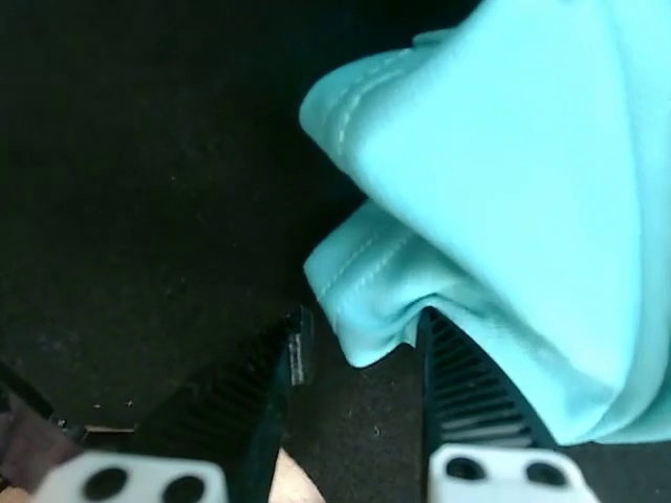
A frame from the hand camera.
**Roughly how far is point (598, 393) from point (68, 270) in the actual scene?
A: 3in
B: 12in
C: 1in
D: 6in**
D

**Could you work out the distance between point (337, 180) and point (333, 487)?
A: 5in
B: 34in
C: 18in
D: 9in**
A

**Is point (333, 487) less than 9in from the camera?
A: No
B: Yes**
B

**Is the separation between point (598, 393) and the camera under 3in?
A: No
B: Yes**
A

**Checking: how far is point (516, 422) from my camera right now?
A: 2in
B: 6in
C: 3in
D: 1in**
C

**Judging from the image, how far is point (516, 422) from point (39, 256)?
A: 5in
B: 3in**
A

